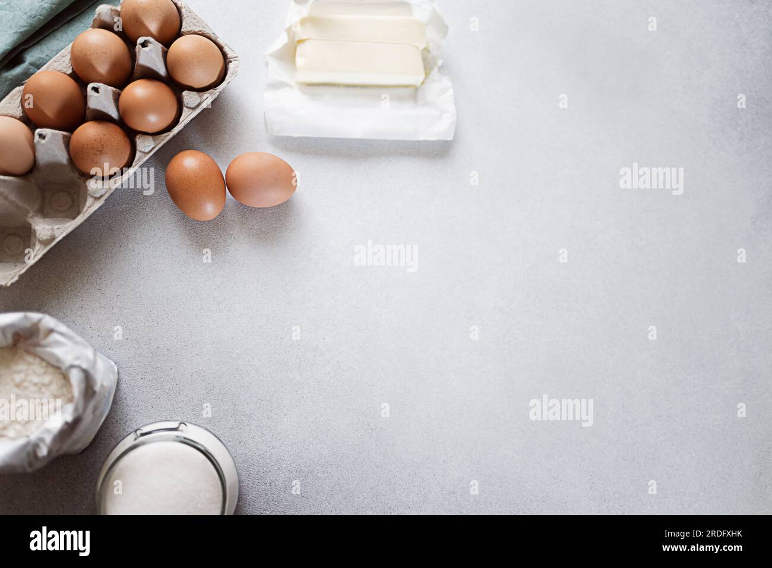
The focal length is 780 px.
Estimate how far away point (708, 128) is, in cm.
68.9
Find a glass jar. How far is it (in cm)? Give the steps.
Position in the image: (167, 473)
Endpoints: (100, 477), (236, 468)
Apparent span = sqrt((236 - 100)^2 + (477 - 468)^2) = 136 px
Physical span ≈ 9.6 cm
Depth = focal length * physical span / apparent span = 780 * 9.6 / 136 = 55.1 cm
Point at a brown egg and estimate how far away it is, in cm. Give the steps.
Position in the image: (260, 179)
Endpoints: (225, 174), (296, 185)
Apparent span = sqrt((296 - 225)^2 + (185 - 174)^2) = 72 px
Physical span ≈ 5.6 cm
Depth = focal length * physical span / apparent span = 780 * 5.6 / 72 = 60.7 cm
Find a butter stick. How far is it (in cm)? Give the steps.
Position in the image: (358, 64)
Endpoints: (295, 61), (423, 66)
Apparent span = sqrt((423 - 295)^2 + (66 - 61)^2) = 128 px
Physical span ≈ 10.4 cm
Depth = focal length * physical span / apparent span = 780 * 10.4 / 128 = 63.4 cm
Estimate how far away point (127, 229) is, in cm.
64.0
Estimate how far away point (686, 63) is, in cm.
69.7
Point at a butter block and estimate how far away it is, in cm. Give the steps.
Position in the image: (363, 30)
Endpoints: (295, 28), (424, 31)
Apparent span = sqrt((424 - 295)^2 + (31 - 28)^2) = 129 px
Physical span ≈ 10.6 cm
Depth = focal length * physical span / apparent span = 780 * 10.6 / 129 = 64.1 cm
